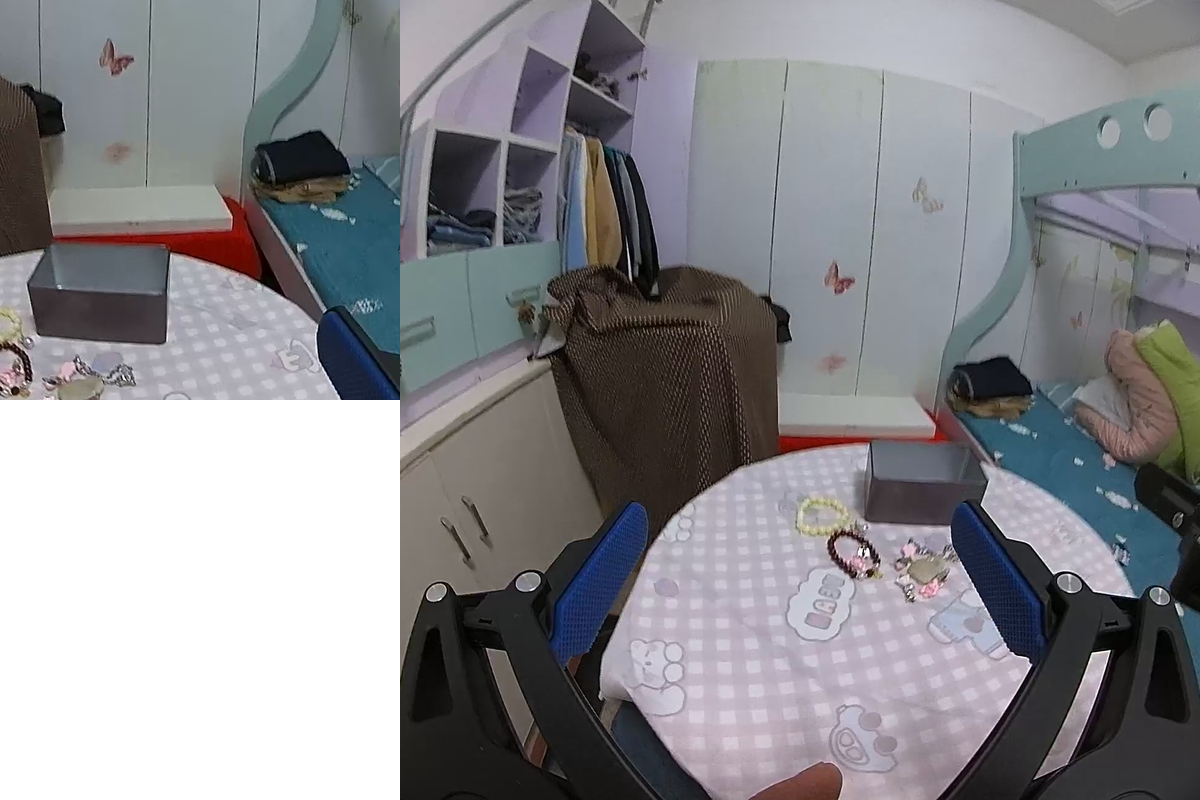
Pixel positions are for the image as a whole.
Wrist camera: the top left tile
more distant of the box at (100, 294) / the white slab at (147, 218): The white slab
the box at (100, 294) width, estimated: 14.1 centimetres
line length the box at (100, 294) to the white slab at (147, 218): 97.0 centimetres
